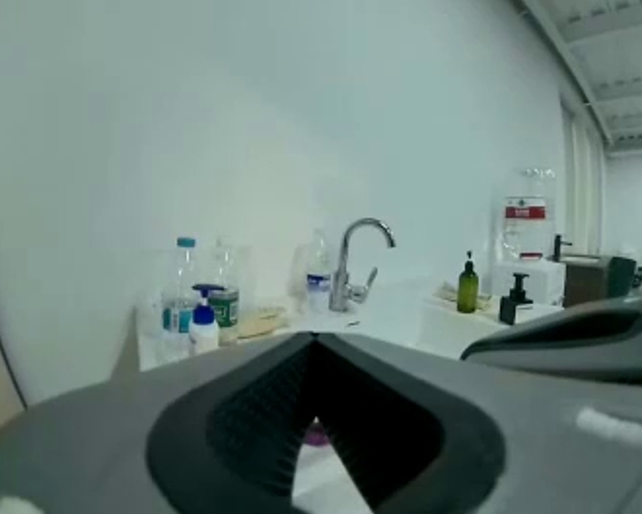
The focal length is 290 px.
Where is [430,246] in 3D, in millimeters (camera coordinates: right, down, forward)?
(437, -33, 1145)

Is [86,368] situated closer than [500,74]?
Yes

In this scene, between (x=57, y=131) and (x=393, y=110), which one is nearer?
(x=57, y=131)

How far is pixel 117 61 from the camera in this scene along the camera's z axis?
0.472m

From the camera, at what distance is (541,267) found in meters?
1.197

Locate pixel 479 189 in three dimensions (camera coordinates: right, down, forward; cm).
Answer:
(78.7, -30.3, 132.9)

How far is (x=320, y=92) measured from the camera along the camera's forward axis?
76.5cm

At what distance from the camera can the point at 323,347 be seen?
0.106m

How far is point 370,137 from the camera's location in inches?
35.22

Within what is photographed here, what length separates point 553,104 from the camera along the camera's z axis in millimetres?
2082

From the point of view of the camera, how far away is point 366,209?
92.8 cm

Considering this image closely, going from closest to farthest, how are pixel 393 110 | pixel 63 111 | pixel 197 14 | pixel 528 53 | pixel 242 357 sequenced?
1. pixel 242 357
2. pixel 63 111
3. pixel 197 14
4. pixel 393 110
5. pixel 528 53

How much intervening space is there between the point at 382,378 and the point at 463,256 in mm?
1381

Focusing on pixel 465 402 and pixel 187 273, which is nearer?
pixel 465 402

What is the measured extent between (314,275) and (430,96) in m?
0.885

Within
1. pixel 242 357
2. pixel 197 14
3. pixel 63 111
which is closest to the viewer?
pixel 242 357

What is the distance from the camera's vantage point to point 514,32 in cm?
153.7

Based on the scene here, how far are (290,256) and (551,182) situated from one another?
50.82 inches

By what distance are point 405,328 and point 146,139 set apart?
88.3 centimetres

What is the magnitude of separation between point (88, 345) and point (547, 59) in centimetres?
369.0

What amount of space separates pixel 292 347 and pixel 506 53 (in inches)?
89.30

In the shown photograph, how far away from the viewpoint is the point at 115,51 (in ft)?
1.518

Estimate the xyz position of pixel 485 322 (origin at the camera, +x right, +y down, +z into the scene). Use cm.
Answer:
(46.8, 20.3, 80.7)
